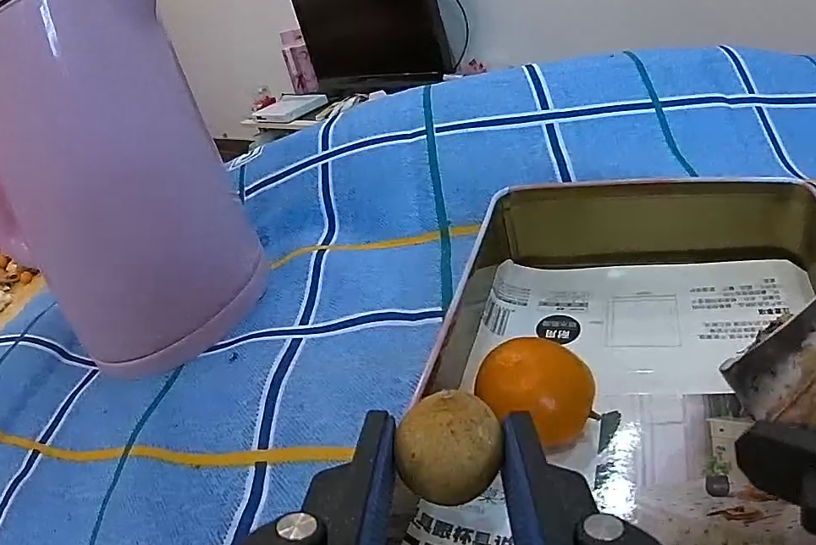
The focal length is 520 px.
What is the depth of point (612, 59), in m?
0.337
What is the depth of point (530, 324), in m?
0.224
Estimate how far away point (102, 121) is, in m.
0.201
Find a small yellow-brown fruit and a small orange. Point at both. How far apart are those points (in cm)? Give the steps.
Small yellow-brown fruit: pixel (449, 442), depth ≈ 10.6 cm
Small orange: pixel (538, 376), depth ≈ 15.9 cm
Offset in the image plane ≈ 2.9 cm
Depth offset = 15.9 - 10.6 = 5.3 cm
Straight-line distance = sqrt(offset in the image plane^2 + depth offset^2) = sqrt(2.9^2 + 5.3^2) = 6.0 cm
